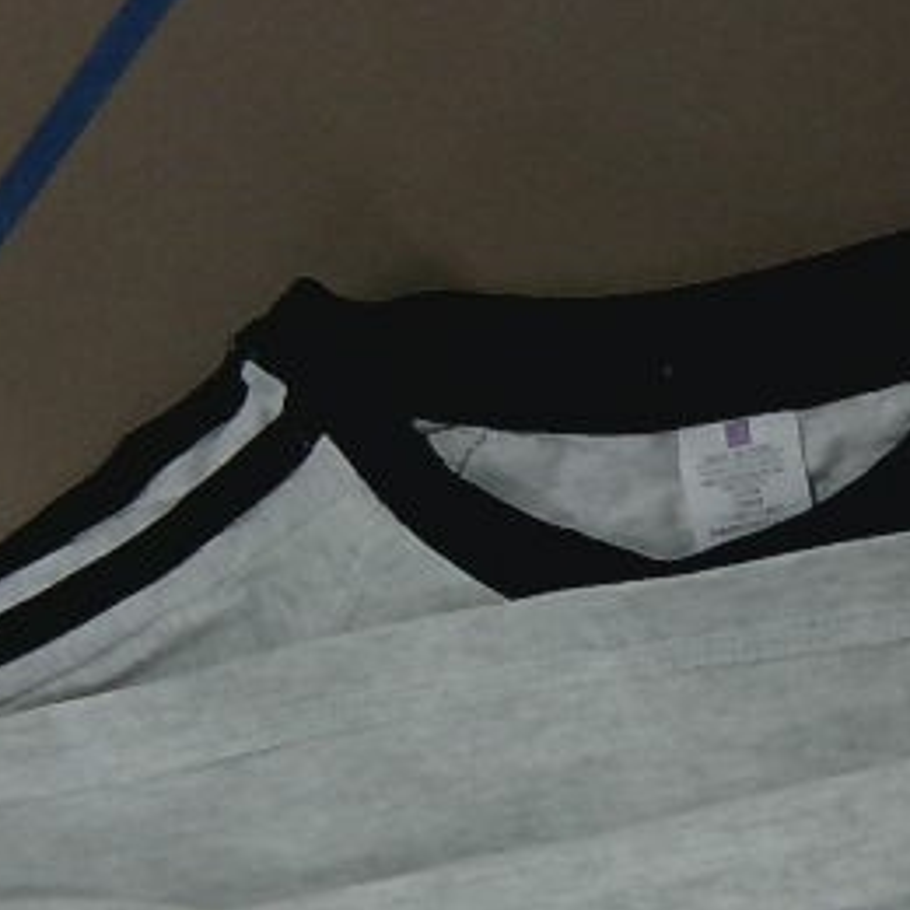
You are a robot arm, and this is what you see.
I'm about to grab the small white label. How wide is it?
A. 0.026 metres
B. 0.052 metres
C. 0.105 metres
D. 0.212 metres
A
